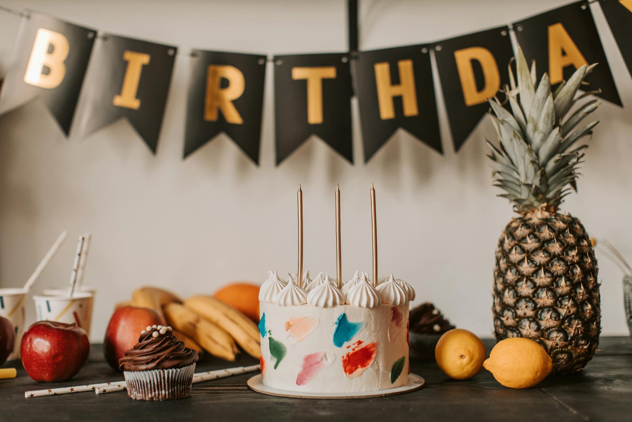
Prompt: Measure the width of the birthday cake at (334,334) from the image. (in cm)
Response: 13.3 cm

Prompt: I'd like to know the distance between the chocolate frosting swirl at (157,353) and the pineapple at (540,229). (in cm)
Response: 39.1 cm

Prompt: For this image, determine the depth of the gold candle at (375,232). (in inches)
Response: 27.0 in

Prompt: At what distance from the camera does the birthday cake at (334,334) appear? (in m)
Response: 0.643 m

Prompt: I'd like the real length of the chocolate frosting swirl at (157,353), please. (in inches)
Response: 2.8 in

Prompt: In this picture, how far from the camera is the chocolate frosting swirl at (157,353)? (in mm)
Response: 645 mm

